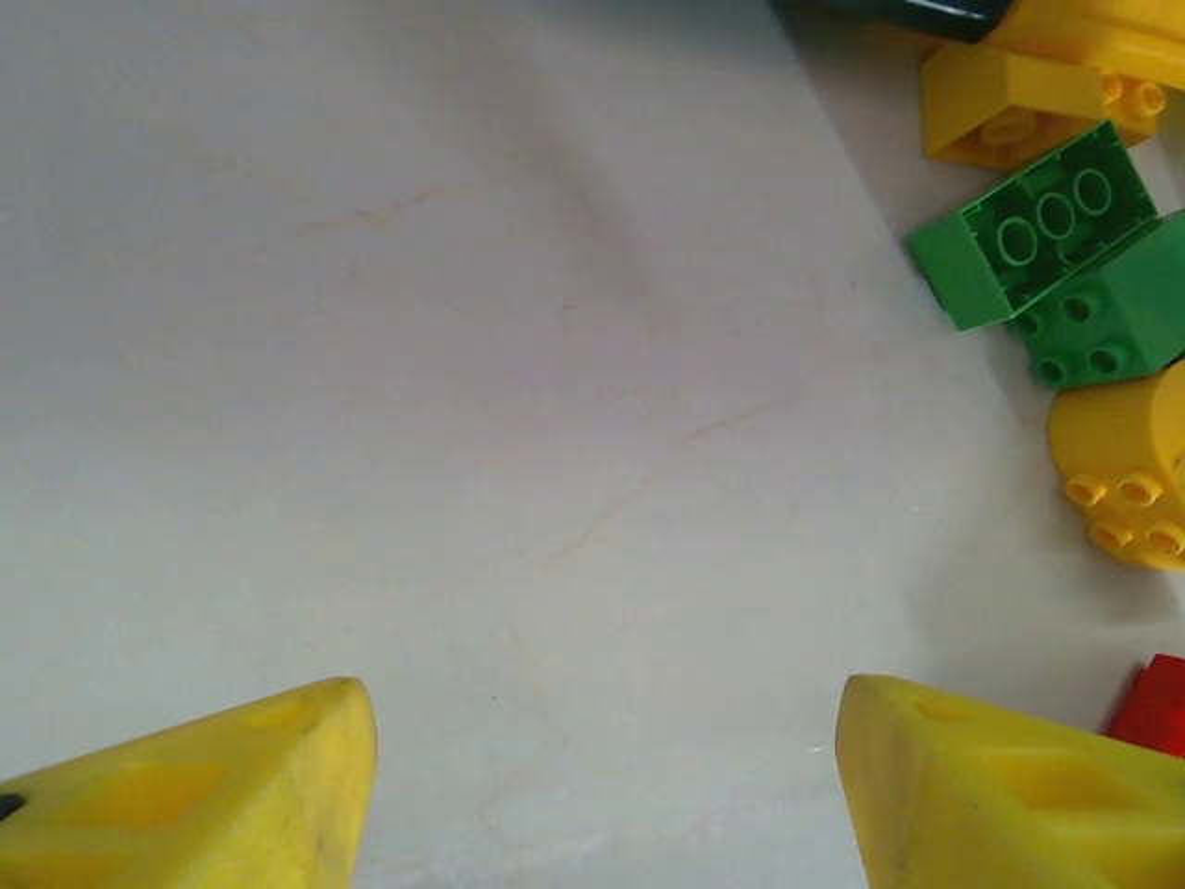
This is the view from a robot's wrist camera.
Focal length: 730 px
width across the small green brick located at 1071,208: 1.2 in
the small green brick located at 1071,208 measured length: 2.6 in
